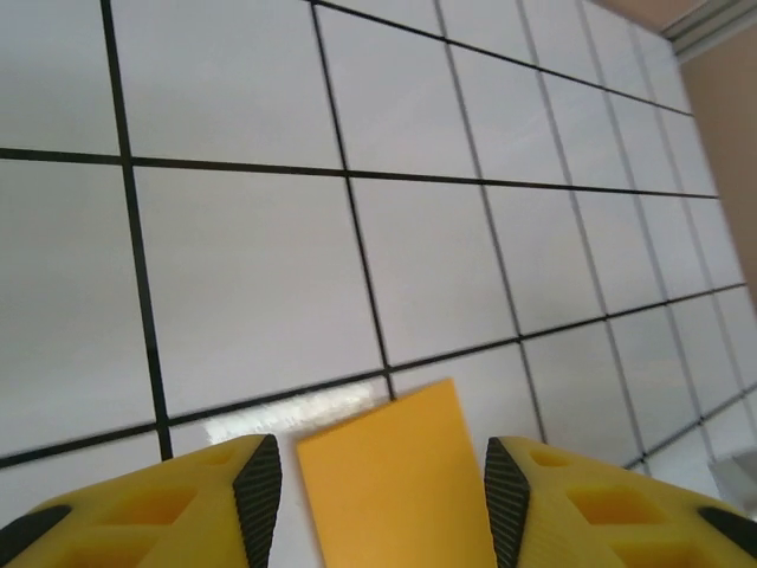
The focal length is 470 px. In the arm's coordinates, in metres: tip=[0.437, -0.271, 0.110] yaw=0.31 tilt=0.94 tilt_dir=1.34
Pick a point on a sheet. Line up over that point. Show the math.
Sheet: at (396, 485)
Going straight down, the gripper lands at: (225, 446)
Error right in the picture ≈ 0.078 m
Error up in the picture ≈ -0.018 m
Picture right, in the arm's axes = (cos(yaw), sin(yaw)) = (cos(0.31), sin(0.31)) = (0.952, 0.305)
Picture up, in the arm's axes = (-sin(yaw), cos(yaw)) = (-0.305, 0.952)
Move = error right × picture right + error up × picture up = 0.078 × (0.952, 0.305) + (-0.018) × (-0.305, 0.952) = (0.080, 0.007) m
Target = tip + move = (0.437, -0.271) + (0.080, 0.007) = (0.517, -0.264) m
Distance to move = √(0.080² + 0.007²) = 0.080 m
Lined up before the move (within 0.02 m)? 0.080 ≥ 0.02, so no
